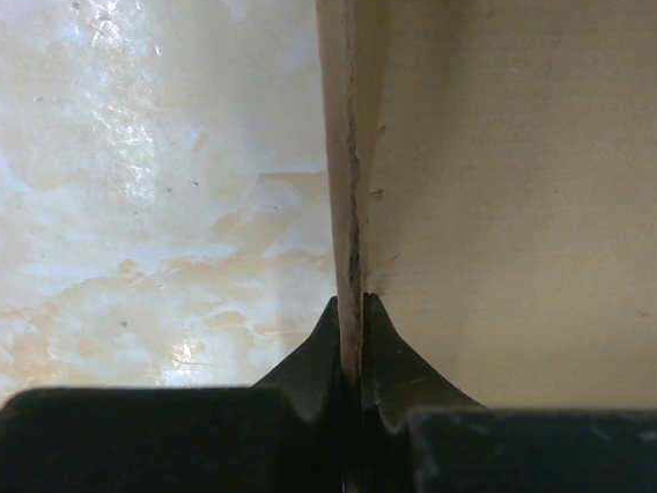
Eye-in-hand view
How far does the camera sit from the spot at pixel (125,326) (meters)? 0.178 meters, roughly.
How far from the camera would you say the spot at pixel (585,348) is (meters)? About 0.167 meters from the camera.
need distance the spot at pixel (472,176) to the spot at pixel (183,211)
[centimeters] It's about 8.3 centimeters.
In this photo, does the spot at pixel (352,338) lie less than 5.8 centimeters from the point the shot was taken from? no
